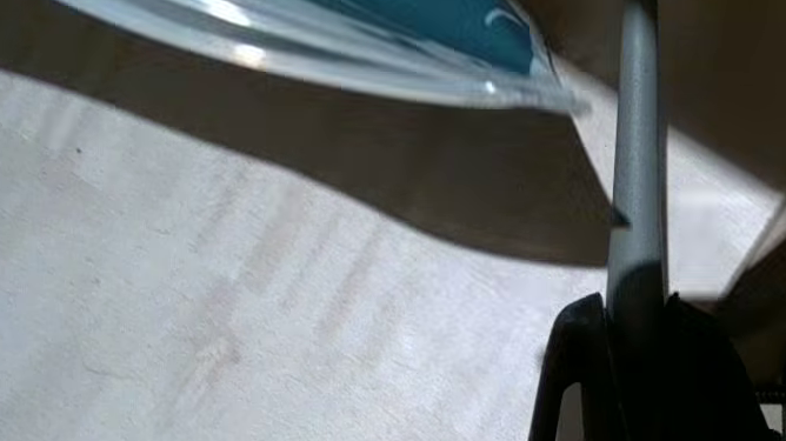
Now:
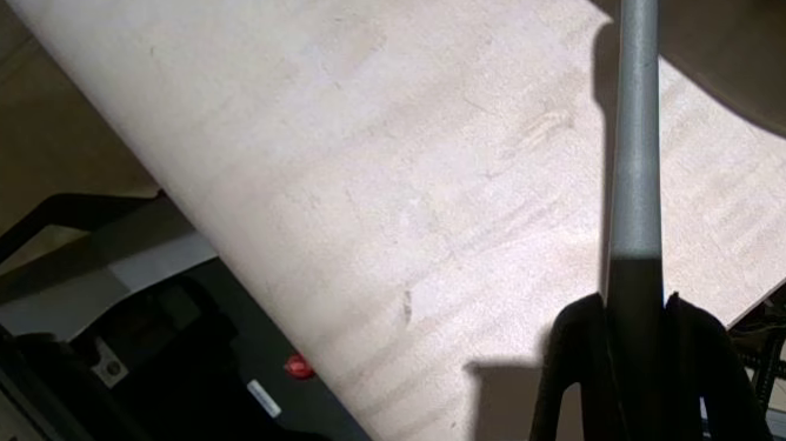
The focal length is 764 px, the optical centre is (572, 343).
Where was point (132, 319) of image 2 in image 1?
out of view
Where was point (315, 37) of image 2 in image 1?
out of view
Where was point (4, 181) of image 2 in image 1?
out of view
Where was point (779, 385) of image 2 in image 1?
out of view
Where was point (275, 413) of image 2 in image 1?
out of view
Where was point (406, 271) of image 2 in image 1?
out of view
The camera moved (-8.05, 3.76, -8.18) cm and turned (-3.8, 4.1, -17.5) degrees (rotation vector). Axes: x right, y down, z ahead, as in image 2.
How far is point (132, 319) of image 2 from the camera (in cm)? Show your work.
Same point in image 1: out of view, so can't triangulate
Estimated depth: about 76.5 cm
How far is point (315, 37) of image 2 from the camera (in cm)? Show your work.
Same point in image 1: out of view, so can't triangulate
Estimated depth: about 23.8 cm
